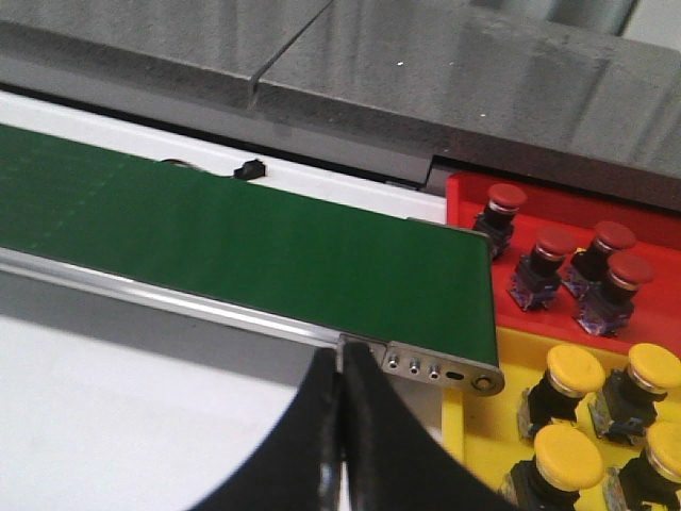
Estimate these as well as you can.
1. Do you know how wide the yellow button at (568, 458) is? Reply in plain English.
Somewhere near 3.6 cm.
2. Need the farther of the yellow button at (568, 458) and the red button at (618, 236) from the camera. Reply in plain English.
The red button, it's more distant.
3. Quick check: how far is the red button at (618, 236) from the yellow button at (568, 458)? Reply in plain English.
The distance is about 26.0 cm.
